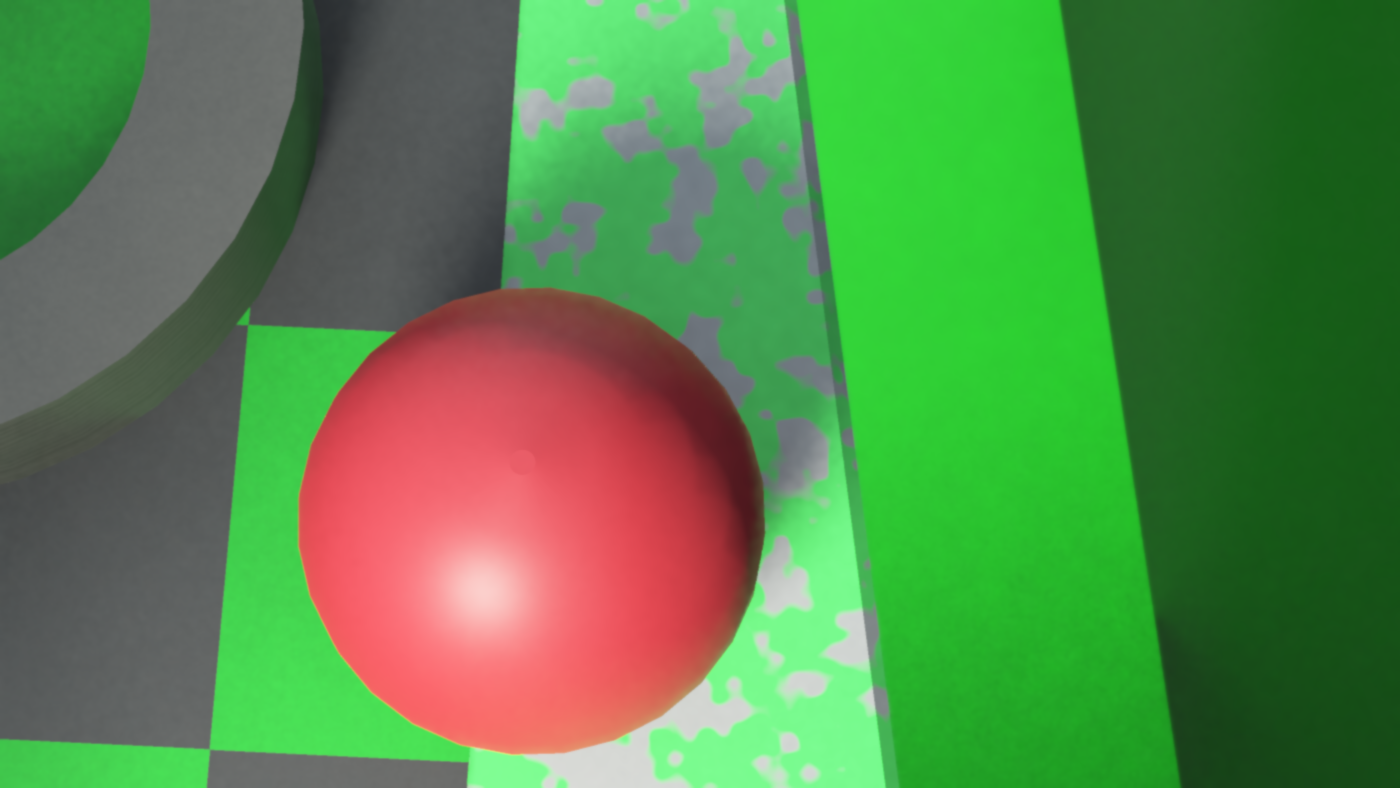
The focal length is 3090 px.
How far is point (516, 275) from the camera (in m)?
0.415
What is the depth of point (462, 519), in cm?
34.9
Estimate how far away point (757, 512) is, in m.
0.369
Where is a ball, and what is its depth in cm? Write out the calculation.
Pixel: (532, 521)
Opposite edges: (299, 521), (764, 521)
Span in pixels = 764 - 299 = 465 px
Physical span ≈ 5.5 cm
Depth = focal length · physical span / span in pixels = 3090 · 5.5 / 465 = 36.5 cm
